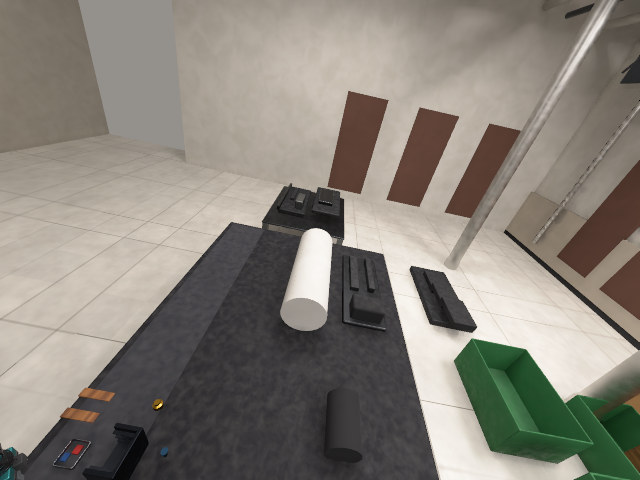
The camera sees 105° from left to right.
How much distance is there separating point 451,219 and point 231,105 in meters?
6.228

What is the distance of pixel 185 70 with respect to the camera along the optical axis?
5.409 metres

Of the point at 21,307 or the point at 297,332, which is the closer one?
the point at 297,332

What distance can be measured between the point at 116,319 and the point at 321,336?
2.196 m

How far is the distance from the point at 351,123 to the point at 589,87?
4.789 m

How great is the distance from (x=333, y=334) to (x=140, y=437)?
3.745ft

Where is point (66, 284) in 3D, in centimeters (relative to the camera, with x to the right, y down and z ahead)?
(-279.2, 49.0, 271.9)

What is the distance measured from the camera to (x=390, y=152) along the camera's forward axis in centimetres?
593.2

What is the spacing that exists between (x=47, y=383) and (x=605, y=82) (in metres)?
9.413

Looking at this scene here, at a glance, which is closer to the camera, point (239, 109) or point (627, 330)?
point (627, 330)

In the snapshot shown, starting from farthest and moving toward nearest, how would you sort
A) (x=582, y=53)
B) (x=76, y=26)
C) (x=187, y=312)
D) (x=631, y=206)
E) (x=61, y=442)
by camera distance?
(x=76, y=26) → (x=631, y=206) → (x=582, y=53) → (x=187, y=312) → (x=61, y=442)

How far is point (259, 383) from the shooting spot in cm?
140.3

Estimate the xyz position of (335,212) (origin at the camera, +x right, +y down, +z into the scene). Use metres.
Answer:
(0.236, -0.419, 3.766)

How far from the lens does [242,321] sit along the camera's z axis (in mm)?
1726

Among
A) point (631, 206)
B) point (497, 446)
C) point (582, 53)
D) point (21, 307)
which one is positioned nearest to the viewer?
point (497, 446)

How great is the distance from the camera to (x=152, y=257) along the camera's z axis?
3328 mm

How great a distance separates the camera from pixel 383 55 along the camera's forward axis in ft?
16.390

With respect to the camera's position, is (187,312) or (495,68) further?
(495,68)

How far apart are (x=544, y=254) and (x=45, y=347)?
317.35 inches

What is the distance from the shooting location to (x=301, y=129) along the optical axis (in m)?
5.831

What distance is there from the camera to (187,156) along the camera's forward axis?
6384 millimetres

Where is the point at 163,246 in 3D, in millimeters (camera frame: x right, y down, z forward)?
(-2256, 94, 3558)

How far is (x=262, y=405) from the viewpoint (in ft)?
4.307
